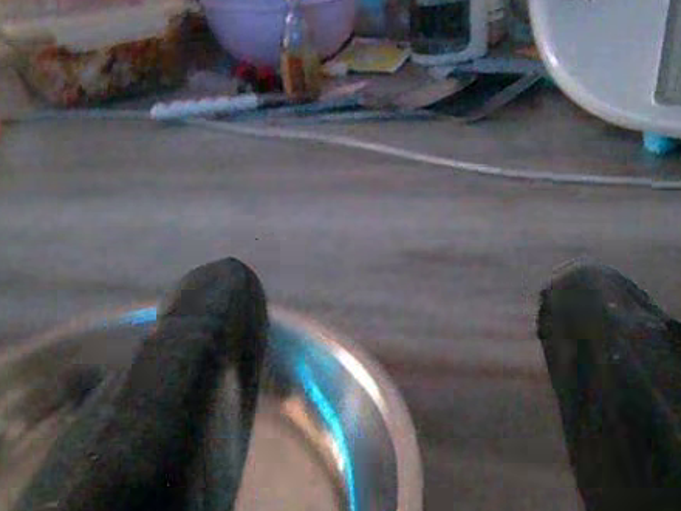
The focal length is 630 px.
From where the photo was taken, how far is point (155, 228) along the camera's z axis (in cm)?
29.1

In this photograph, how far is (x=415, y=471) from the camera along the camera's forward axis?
0.142m

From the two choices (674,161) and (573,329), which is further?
(674,161)

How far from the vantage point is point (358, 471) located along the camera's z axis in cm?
15.7

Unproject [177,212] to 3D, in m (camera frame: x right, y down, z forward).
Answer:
(-0.079, -0.021, 0.304)

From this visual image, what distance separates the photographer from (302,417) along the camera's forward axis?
0.175 meters

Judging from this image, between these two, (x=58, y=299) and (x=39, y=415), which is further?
(x=58, y=299)

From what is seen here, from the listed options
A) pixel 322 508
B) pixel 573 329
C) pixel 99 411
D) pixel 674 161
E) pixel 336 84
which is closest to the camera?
pixel 99 411

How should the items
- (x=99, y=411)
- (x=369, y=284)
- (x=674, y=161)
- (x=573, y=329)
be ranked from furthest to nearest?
1. (x=674, y=161)
2. (x=369, y=284)
3. (x=573, y=329)
4. (x=99, y=411)

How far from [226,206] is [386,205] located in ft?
0.254

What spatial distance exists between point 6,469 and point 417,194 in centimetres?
20.1

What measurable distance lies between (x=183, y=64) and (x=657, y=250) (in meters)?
0.394

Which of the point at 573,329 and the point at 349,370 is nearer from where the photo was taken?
the point at 573,329

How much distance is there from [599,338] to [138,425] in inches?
2.15

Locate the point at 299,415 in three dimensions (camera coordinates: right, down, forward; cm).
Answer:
(-1.2, 4.5, 17.5)

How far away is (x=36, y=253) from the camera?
0.913 ft

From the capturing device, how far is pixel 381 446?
0.504ft

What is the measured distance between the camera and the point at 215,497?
0.231ft

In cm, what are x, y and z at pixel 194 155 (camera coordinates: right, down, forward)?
(-8.6, -5.9, 36.9)

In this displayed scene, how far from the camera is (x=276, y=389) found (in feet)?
0.595

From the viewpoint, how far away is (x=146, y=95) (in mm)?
498

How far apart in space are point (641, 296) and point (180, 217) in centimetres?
24.5

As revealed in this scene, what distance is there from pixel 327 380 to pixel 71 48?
0.385 metres
